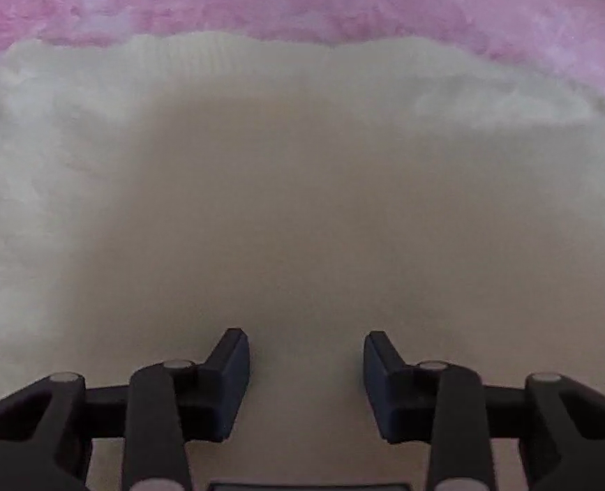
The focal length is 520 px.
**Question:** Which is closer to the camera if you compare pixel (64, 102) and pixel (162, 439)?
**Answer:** pixel (162, 439)

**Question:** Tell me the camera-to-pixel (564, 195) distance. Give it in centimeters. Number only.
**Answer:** 25.2

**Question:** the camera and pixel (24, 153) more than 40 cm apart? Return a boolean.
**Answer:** false

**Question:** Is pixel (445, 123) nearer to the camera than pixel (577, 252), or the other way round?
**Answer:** pixel (577, 252)

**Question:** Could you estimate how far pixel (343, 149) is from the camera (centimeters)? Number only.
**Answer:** 24.5

